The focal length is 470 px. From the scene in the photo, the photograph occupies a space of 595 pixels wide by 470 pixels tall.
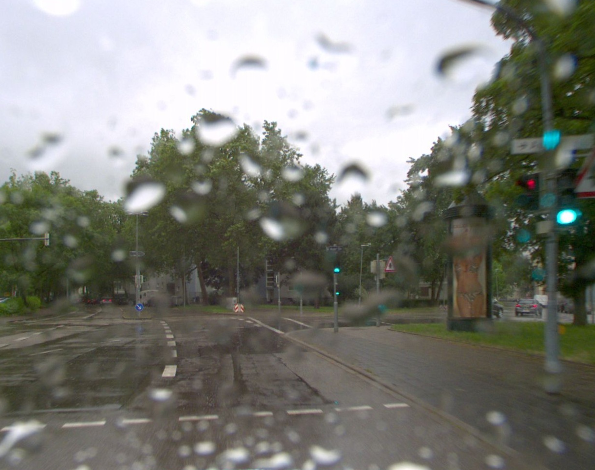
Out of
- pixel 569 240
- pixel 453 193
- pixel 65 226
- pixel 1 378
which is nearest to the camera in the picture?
pixel 1 378

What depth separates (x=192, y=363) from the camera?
10.2 meters

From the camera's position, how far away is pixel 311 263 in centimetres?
4404

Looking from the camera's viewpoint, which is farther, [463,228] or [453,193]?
[463,228]

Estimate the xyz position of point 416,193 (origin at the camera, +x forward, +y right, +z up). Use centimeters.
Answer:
(5135, 1178, 397)

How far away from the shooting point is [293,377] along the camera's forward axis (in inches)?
341

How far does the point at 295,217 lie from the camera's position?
4880cm

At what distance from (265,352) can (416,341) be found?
4828 mm

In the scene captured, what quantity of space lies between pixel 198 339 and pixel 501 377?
10.5m

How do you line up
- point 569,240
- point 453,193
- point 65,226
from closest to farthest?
point 453,193 < point 569,240 < point 65,226

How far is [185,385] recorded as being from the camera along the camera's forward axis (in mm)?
7671

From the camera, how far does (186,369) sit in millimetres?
9396

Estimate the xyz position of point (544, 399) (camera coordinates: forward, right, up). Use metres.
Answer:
(6.76, 3.36, -2.27)

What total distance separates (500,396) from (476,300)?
1039 cm

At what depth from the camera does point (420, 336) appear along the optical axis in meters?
15.6

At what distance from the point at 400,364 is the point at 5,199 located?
4411 cm

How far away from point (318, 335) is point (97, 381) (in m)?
10.1

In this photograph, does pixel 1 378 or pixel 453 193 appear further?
pixel 453 193

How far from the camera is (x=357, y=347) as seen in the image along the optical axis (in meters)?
12.8

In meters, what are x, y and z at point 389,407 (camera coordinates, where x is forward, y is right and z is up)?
(6.32, 1.20, -2.30)

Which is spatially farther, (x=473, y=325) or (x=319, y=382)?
(x=473, y=325)

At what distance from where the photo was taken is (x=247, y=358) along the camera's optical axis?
11219 millimetres

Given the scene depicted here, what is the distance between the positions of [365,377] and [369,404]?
83.3 inches
